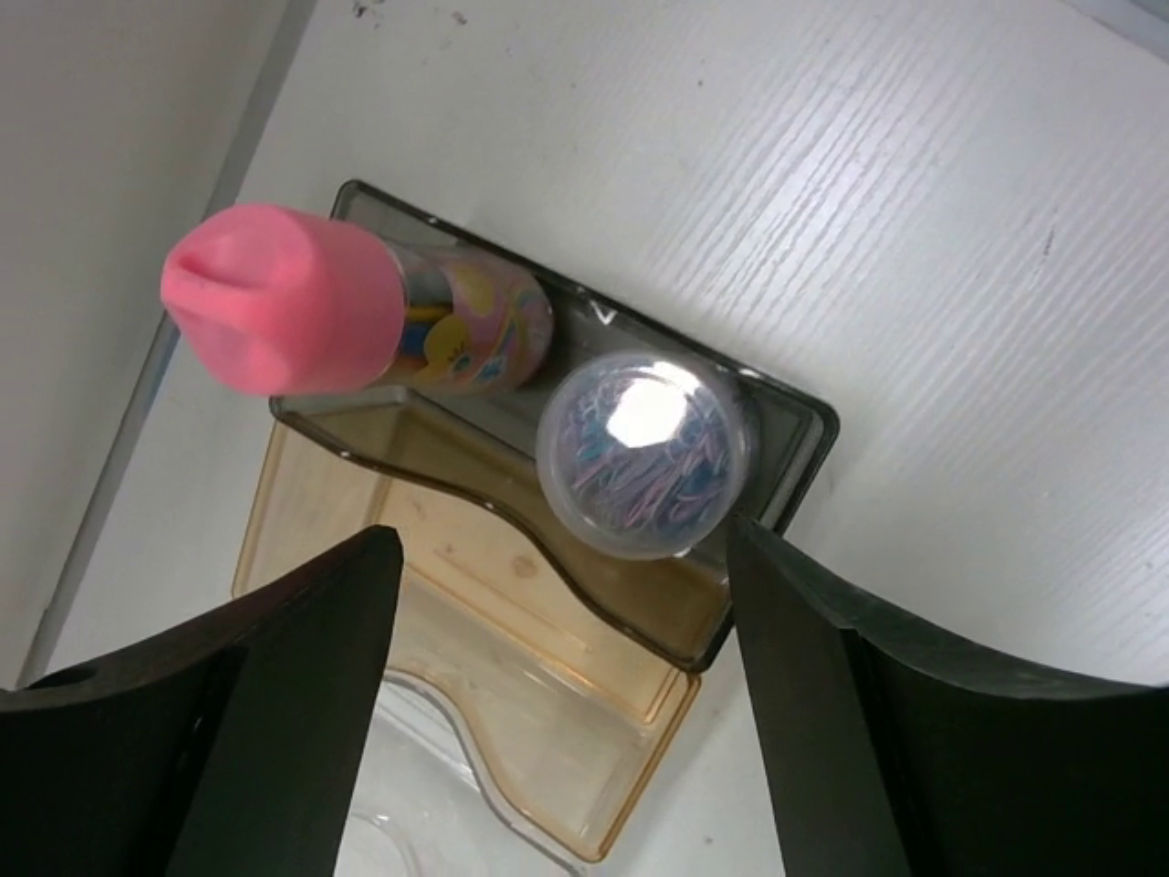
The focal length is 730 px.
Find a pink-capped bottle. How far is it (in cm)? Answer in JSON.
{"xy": [294, 302], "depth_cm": 14.5}
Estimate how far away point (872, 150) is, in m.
0.217
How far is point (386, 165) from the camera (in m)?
0.281
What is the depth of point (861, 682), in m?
0.077
